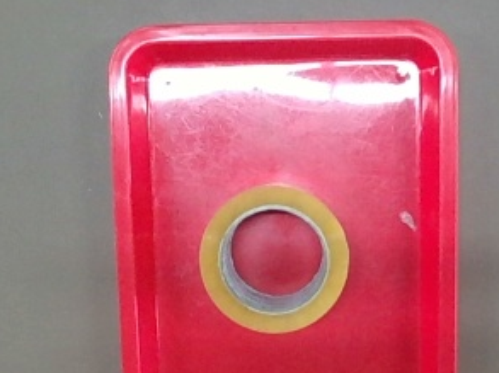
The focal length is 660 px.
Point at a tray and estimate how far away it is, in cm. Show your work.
Location: (137, 321)
Edges: (116, 238), (456, 232)
Size in the image = sqrt((456 - 116)^2 + (238 - 232)^2) = 340 px
Real size: about 26.4 cm
Depth = focal length * real size / size in the image = 660 * 26.4 / 340 = 51.2 cm
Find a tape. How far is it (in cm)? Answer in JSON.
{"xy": [275, 259], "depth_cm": 54.3}
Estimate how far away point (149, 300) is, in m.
0.536
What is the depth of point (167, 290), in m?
0.546
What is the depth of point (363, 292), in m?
0.544
